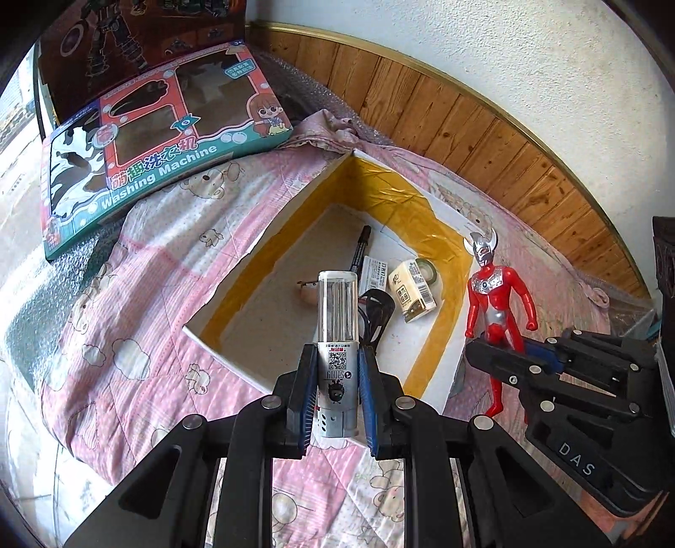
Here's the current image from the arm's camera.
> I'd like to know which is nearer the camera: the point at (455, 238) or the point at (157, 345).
point at (157, 345)
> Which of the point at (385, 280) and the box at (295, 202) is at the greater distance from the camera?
point at (385, 280)
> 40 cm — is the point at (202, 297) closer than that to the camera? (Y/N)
Y.
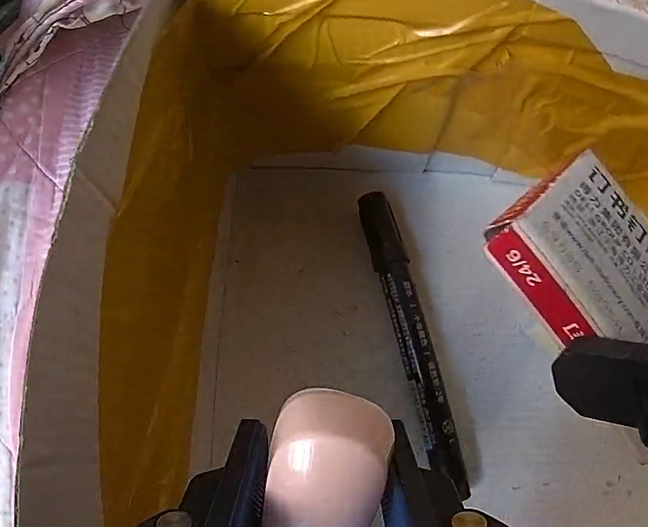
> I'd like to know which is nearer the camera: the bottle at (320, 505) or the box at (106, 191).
bottle
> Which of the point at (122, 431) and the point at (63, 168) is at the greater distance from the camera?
point at (63, 168)
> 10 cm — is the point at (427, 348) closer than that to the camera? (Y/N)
N.
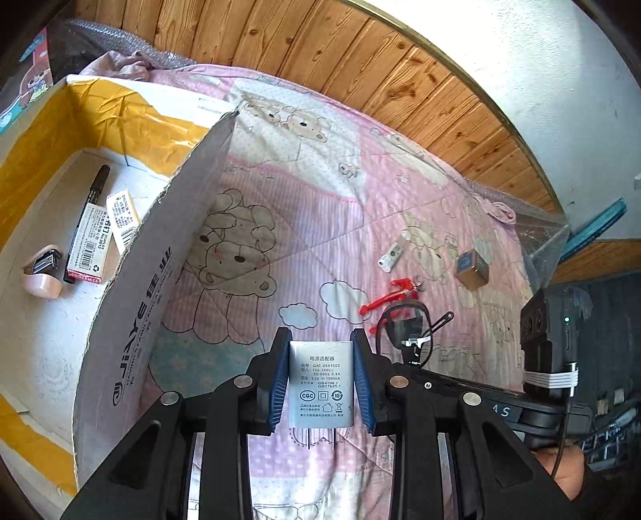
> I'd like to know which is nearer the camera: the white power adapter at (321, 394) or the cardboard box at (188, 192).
white power adapter
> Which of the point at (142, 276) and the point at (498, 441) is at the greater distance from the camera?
point at (142, 276)
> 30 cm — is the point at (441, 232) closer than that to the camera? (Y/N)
N.
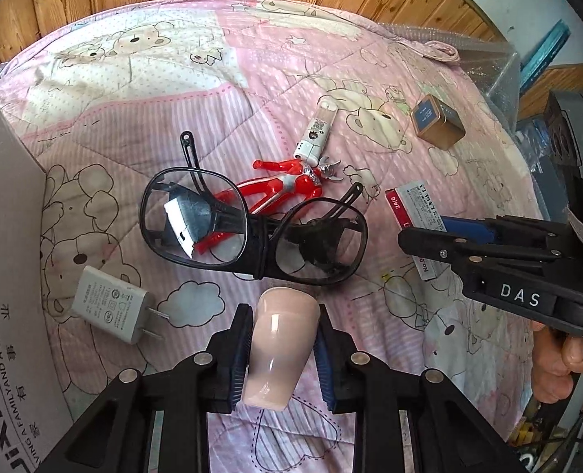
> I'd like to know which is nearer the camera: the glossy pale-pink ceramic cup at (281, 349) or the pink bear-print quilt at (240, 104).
glossy pale-pink ceramic cup
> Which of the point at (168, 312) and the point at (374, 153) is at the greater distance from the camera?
point at (374, 153)
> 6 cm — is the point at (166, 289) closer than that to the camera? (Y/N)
N.
